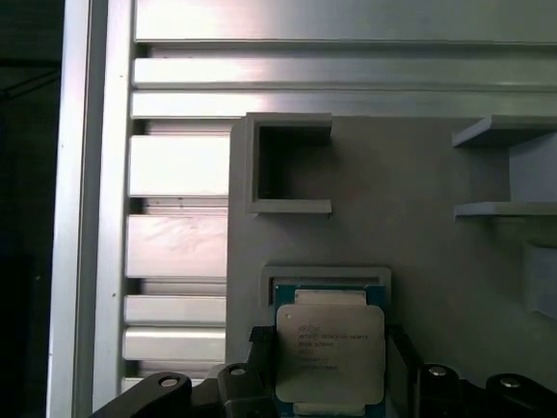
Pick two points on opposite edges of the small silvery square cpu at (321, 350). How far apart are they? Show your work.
True size ≈ 4.1 cm
Endpoints: (278, 350), (384, 350)
Apparent size = 384 − 278 = 106 px
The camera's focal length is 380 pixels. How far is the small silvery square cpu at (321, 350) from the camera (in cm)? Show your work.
Distance from the camera = focal length × true size / apparent size = 380 × 4.1 / 106 = 14.7 cm
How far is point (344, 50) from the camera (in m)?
0.196
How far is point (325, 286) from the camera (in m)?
0.163
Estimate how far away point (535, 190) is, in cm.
16.3
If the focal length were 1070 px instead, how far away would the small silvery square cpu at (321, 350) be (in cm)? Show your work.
Distance from the camera = focal length × true size / apparent size = 1070 × 4.1 / 106 = 41.4 cm
